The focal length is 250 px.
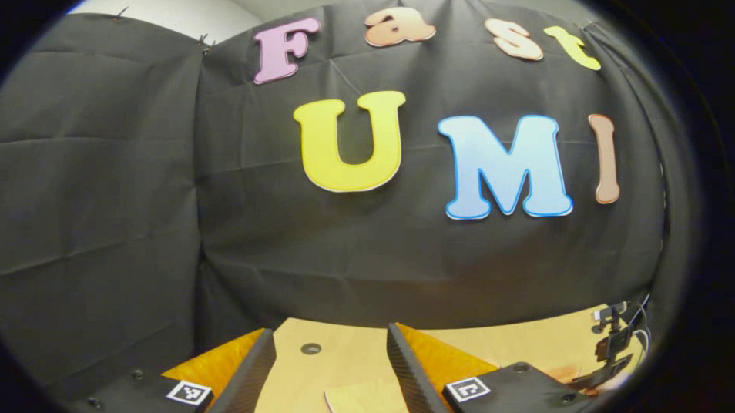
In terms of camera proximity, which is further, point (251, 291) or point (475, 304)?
point (251, 291)

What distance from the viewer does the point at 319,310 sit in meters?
0.76

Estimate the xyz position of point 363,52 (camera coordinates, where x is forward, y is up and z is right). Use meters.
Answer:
(0.807, 0.696, 0.012)

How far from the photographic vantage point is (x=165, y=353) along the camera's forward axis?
53.1 cm

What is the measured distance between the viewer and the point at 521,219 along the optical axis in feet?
2.06

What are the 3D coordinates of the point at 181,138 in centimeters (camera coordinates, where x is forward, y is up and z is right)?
(85.3, 37.6, -83.3)

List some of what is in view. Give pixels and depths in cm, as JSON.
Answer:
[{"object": "table", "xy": [298, 389], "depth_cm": 40.1}]

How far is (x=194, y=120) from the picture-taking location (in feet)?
3.07

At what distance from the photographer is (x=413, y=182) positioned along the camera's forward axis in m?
0.71

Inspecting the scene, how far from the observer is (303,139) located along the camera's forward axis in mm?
810

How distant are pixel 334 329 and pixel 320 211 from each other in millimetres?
442

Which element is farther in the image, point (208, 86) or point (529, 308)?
point (208, 86)

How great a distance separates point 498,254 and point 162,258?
3.831ft

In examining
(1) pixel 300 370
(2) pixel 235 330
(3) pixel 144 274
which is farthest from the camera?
(2) pixel 235 330

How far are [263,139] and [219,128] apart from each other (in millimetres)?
276

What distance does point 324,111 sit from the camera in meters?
0.81

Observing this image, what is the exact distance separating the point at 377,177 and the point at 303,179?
0.25m

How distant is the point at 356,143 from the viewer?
31.08 inches
